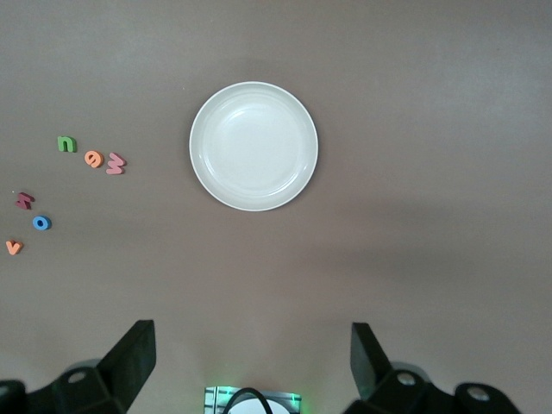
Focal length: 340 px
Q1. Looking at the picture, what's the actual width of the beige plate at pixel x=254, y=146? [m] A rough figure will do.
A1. 0.20 meters.

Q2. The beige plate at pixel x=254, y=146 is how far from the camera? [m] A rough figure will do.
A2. 0.53 meters.

